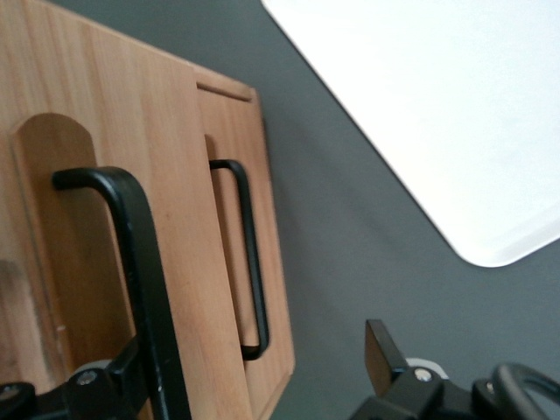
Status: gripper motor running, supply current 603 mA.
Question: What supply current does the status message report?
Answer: 603 mA

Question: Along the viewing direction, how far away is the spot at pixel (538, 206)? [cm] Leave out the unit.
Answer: 30

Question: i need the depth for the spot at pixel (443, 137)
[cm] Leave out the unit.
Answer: 32

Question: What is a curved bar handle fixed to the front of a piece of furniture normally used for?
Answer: It is gripped to pull the furniture's front open or push it closed.

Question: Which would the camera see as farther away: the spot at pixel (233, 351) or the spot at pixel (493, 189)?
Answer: spot at pixel (493, 189)

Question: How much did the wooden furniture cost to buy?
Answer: Can't tell from the photo

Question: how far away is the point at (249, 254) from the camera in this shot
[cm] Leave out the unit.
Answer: 28

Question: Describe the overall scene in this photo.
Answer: A light wooden piece of furniture with two black bar handles stands on the left, against a plain grey surface. A smooth white object with a rounded corner fills the upper right. Black gripper parts reach in along the bottom edge.

